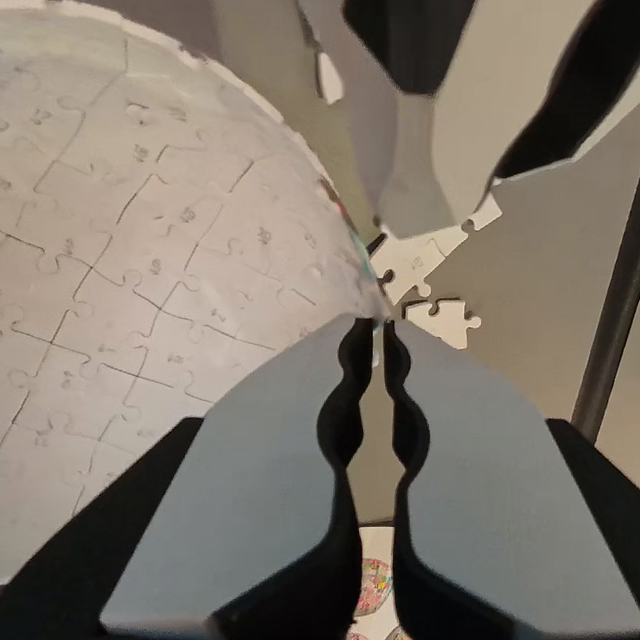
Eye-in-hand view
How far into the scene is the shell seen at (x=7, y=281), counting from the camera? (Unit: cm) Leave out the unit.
17.8
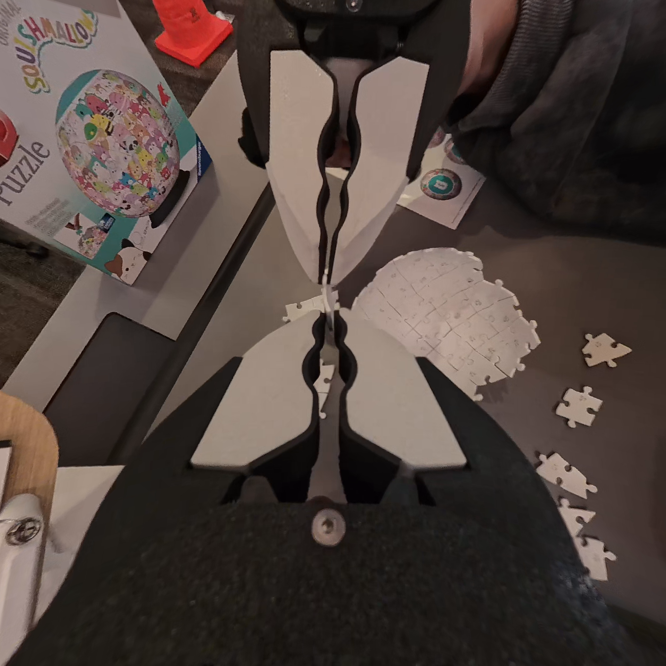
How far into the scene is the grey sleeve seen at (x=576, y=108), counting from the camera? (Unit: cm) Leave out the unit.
21.0
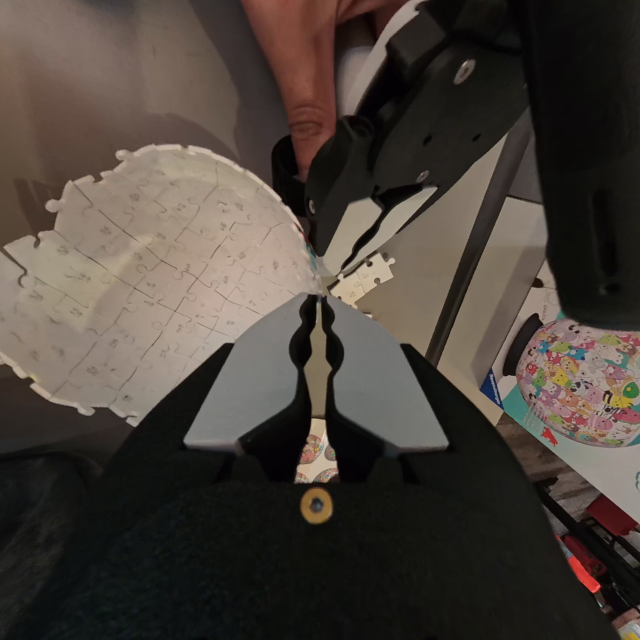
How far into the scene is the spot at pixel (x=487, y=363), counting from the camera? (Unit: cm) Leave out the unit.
34.0
